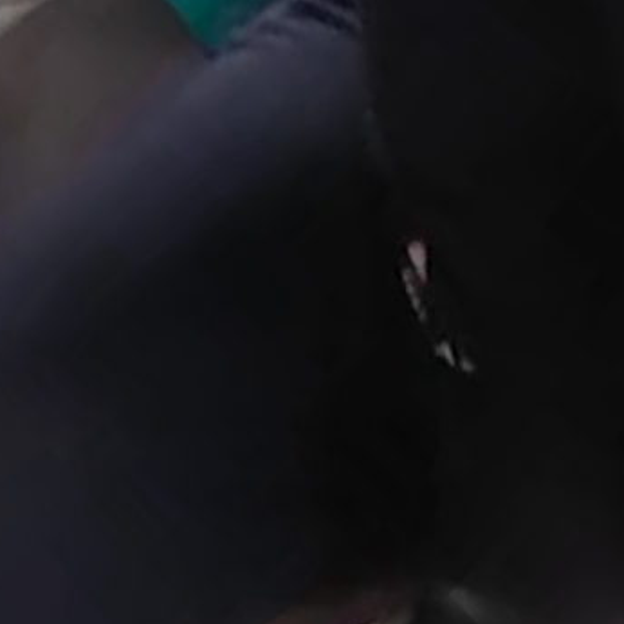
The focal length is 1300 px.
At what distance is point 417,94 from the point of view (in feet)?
1.384

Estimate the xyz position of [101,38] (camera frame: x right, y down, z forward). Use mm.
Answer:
(-165, -215, 999)

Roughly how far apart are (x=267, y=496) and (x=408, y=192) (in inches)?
4.45

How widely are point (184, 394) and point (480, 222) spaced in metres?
0.115

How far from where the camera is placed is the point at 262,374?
1.430 ft

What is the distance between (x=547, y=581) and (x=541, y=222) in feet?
0.421

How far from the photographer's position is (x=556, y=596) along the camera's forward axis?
1.199ft

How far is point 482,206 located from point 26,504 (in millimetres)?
178

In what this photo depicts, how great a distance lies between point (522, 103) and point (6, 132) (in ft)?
2.145

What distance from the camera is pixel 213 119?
0.443 m

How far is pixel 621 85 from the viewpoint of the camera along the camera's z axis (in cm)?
43.4

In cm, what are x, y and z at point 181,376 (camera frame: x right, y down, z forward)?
(-4.2, 2.1, 42.2)

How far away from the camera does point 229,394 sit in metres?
0.432

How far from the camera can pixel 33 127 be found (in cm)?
100.1

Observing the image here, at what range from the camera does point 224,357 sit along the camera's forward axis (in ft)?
1.404

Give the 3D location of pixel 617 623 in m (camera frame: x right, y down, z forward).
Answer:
(0.081, 0.082, 0.362)

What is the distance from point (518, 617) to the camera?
36.6cm
